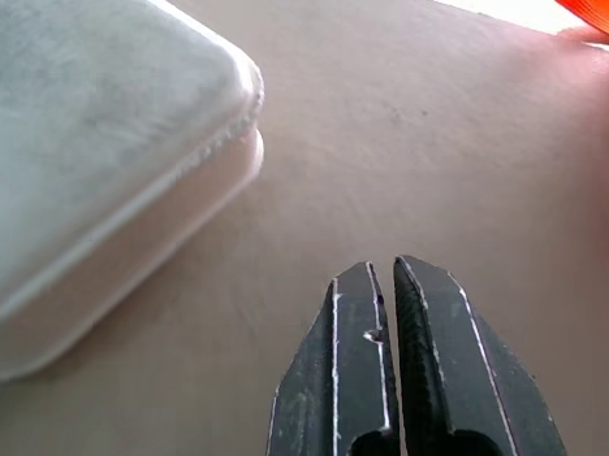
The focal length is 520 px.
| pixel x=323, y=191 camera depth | 0.130 m |
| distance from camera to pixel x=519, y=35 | 0.177 m |
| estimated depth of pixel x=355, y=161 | 0.136 m |
